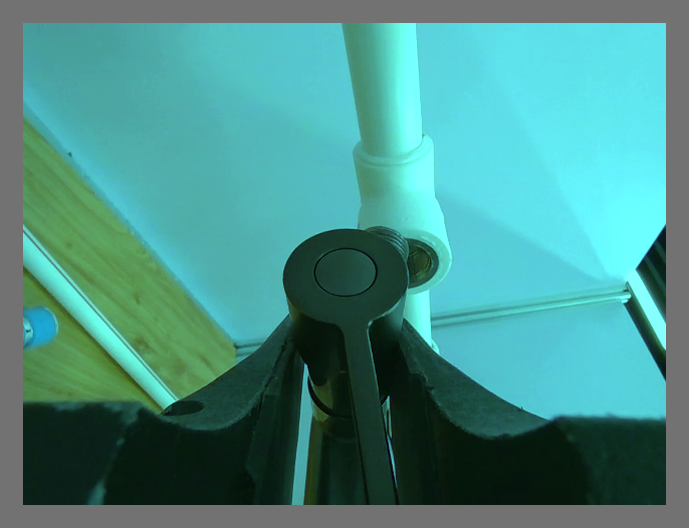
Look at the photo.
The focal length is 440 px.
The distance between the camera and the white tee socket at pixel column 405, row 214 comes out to 172 millimetres.
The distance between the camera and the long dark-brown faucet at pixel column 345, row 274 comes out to 105 millimetres.
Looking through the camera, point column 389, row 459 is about 85 millimetres away.
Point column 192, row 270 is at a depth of 813 millimetres.
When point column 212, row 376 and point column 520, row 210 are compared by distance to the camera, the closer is point column 520, row 210.
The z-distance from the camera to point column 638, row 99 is 595 millimetres.
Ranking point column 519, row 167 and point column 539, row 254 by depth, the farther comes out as point column 539, row 254.
